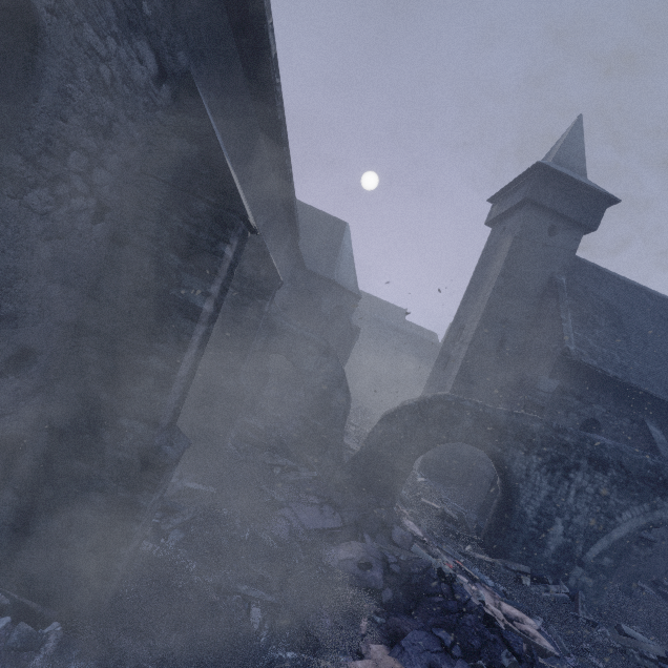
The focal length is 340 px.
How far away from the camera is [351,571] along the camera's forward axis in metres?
6.31

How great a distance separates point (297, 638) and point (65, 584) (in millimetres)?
2878

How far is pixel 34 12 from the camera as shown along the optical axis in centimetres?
217

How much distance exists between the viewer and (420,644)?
16.4 ft

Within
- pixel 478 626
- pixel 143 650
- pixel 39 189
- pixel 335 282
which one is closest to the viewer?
pixel 39 189

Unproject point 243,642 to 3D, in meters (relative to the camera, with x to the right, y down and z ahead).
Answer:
(-1.10, 3.73, 4.07)

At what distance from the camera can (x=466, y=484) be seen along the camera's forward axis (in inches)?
609

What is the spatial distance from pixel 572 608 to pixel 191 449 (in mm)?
10441

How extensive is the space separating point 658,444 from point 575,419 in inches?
108

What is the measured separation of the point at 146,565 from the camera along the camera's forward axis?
466 centimetres

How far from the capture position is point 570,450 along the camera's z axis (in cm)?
928

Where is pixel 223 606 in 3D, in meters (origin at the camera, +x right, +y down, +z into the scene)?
(-1.52, 3.73, 4.60)

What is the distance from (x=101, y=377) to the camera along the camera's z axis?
3.71m

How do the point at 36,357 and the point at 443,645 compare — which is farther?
the point at 443,645

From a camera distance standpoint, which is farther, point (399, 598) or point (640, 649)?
point (640, 649)

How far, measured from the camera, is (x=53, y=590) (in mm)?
3703

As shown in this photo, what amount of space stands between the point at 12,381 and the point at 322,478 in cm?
826

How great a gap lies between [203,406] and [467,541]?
27.1ft

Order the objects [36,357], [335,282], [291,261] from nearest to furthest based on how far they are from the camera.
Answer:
[36,357]
[291,261]
[335,282]

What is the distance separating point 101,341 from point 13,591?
9.52 feet

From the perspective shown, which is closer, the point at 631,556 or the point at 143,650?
the point at 143,650

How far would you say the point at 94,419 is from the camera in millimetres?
3720

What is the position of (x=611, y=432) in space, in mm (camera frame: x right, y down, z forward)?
(11067, 3914, 13391)
